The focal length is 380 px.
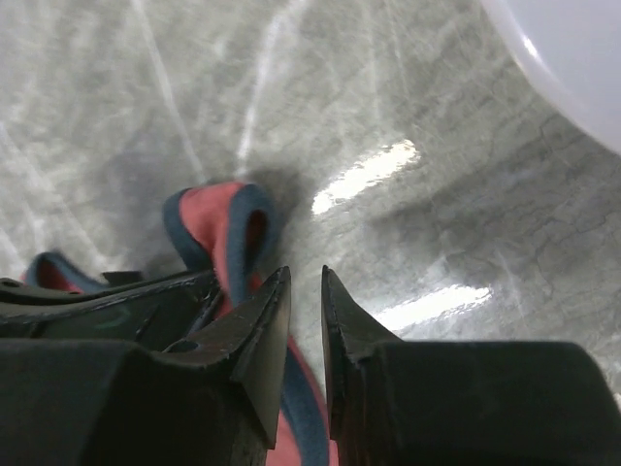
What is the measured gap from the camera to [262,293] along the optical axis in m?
0.116

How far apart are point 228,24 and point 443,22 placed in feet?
0.322

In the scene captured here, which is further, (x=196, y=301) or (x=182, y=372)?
(x=196, y=301)

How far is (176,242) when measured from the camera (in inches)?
8.23

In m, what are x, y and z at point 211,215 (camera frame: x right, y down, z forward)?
(-0.053, -0.008, 0.189)

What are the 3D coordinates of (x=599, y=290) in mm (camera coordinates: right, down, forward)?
(102, 22, 137)

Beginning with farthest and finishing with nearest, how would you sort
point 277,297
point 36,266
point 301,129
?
point 36,266
point 301,129
point 277,297

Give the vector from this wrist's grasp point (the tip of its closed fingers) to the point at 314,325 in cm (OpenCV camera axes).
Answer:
(0.4, 3.2, 5.4)

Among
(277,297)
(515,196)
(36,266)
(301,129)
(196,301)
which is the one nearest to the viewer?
(277,297)

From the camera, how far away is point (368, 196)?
0.553 ft

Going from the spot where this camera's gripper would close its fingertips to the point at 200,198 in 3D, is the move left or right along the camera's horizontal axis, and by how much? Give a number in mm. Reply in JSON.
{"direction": "left", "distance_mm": 54}

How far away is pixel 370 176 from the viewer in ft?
0.543

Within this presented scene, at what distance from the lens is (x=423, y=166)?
0.154 m

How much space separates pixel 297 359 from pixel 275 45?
16.1cm

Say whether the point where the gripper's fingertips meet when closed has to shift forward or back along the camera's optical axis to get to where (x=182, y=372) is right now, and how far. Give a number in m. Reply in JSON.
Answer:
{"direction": "back", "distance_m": 0.106}

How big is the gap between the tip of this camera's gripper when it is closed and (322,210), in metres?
0.043

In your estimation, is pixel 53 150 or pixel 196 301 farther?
pixel 53 150

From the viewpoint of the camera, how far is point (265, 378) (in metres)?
0.083

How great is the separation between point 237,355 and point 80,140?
0.810 ft

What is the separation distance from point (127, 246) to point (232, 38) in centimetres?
15.8

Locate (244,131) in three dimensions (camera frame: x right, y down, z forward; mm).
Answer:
(-37, -49, 189)

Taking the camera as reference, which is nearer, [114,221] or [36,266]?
[114,221]

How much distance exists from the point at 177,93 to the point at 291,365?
0.524 ft

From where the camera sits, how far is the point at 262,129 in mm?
184

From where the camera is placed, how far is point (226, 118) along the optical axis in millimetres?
192

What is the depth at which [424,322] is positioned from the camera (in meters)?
0.173

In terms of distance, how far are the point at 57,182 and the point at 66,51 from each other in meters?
0.094
